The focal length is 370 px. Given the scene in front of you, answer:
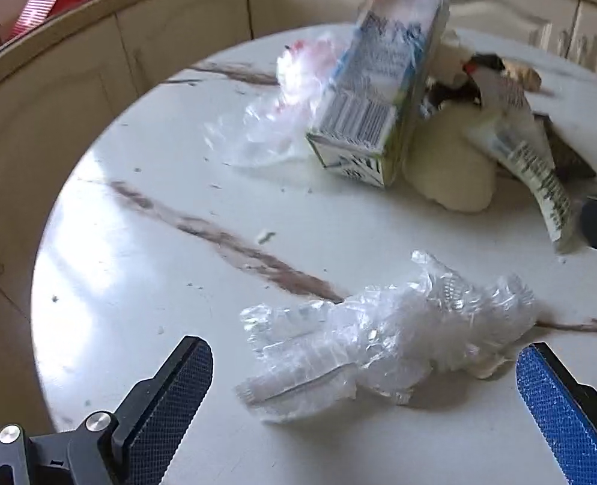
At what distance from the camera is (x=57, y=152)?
21.31 inches

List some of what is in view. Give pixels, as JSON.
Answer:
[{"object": "crumpled clear plastic wrap", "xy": [391, 335]}, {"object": "milk carton", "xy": [385, 83]}, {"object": "clear bag", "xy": [271, 119]}]

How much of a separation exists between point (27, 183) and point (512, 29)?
1112mm

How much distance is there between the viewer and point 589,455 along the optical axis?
0.06 m

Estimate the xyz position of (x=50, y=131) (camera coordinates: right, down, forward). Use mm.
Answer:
(-406, -170, 515)

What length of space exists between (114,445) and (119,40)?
2.374 ft

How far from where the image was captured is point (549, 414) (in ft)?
0.27

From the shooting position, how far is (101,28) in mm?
543

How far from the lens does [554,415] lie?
0.08 metres

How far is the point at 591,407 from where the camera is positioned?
0.07m

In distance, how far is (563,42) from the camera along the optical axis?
737mm

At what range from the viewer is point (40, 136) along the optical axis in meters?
0.50

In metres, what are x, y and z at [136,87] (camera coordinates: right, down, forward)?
(-0.328, -0.298, 0.678)

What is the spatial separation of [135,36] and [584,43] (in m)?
1.06
